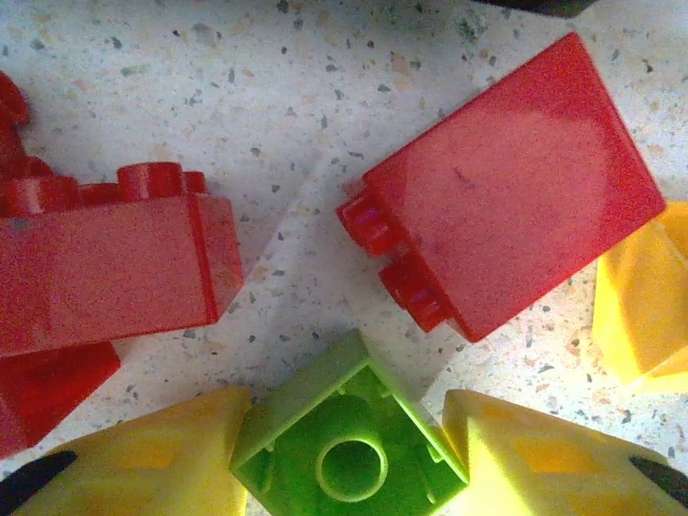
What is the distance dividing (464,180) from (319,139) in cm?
3.9

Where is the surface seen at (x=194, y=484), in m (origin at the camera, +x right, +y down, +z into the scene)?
(-0.022, 0.033, 0.061)

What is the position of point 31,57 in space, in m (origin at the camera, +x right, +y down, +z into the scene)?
(-0.061, -0.039, 0.081)

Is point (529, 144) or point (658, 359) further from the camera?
point (658, 359)

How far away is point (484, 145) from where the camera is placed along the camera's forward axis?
0.199ft

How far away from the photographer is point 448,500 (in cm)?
7.8

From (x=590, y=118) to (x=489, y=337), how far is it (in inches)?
2.13

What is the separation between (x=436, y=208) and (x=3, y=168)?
6.9 centimetres

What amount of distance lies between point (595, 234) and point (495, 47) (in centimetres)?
5.0

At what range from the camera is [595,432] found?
0.228 ft

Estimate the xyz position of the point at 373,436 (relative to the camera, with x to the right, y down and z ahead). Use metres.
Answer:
(0.005, 0.032, 0.074)

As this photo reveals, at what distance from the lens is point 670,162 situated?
0.322 ft

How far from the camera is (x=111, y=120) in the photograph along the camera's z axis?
0.276 feet

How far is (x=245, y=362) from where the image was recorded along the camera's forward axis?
0.306ft

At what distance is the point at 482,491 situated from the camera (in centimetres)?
7.1

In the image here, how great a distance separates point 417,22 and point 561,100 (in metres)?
0.04

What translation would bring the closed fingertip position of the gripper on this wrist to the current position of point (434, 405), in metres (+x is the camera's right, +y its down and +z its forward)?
(0.020, 0.001, 0.006)

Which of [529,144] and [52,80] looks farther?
[52,80]

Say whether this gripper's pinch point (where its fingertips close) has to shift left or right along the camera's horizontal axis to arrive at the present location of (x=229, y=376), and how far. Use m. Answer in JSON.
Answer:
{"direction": "left", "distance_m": 0.027}

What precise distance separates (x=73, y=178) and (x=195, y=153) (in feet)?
0.09

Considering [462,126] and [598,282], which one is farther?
[598,282]

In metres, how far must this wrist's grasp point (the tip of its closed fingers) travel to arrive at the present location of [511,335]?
0.04

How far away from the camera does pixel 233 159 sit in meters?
0.09

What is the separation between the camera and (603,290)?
0.10 meters
